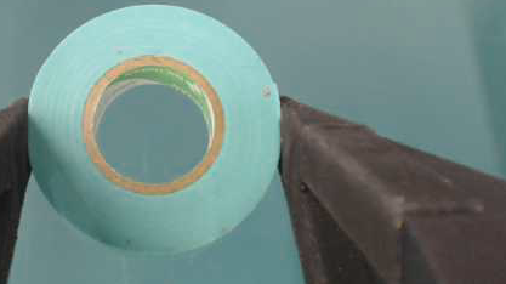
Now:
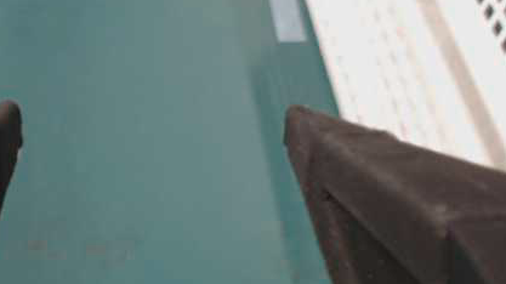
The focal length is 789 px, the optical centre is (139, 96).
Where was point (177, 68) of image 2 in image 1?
[346, 26]
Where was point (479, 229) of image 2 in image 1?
on the gripper
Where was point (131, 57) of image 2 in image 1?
[266, 9]
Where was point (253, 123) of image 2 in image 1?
[484, 134]
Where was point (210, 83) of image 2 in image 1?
[405, 53]
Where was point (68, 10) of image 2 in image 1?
out of view
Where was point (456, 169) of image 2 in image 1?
on the gripper
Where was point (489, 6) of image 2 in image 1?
out of view
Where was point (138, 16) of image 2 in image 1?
out of view
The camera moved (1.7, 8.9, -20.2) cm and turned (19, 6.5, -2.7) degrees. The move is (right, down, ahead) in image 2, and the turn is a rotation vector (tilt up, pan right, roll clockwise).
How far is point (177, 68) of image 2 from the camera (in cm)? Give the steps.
Same point in image 1: (346, 26)
Lens distortion: small
With the camera's turn undone = (346, 26) rotated by (-19, -6.5, 2.7) degrees = (253, 298)
Parallax in y = 298 − 68 = 230 px
Pixels from centre = 298 − 96 = 202 px
Depth = (focal length × move down − pixels from centre × move ahead) / parallax = (789 × 8.9 − 202 × (-20.2)) / 230 = (7022.1 − (-4080.4)) / 230 = 11102.5 / 230 = 48.3 cm
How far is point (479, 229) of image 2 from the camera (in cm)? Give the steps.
Same point in image 1: it moves with the camera, so can't triangulate
Depth ≈ 8.8 cm
